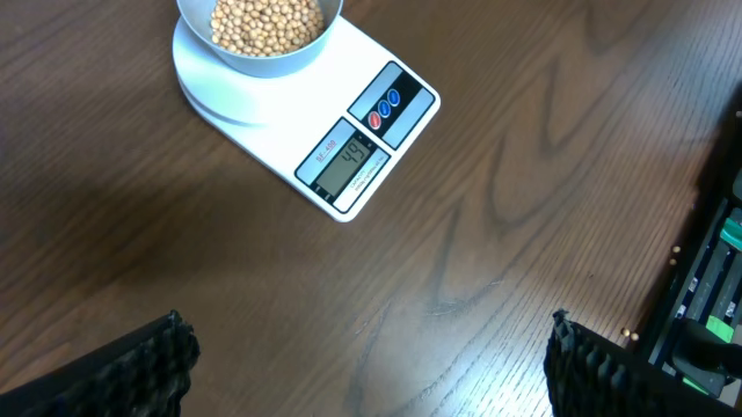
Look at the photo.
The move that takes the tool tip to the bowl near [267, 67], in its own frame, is 8.0cm to the left, 4.3cm up and 22.8cm forward.
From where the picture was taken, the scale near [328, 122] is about 32.5cm away.
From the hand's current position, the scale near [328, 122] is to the left.
